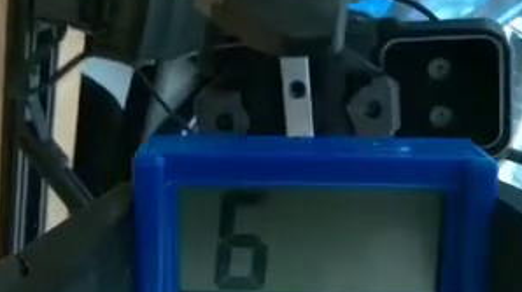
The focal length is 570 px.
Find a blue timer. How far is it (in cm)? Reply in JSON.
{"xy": [307, 233], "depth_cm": 10.0}
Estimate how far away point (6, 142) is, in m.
0.570
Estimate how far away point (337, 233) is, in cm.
10.0
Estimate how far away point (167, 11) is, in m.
0.515
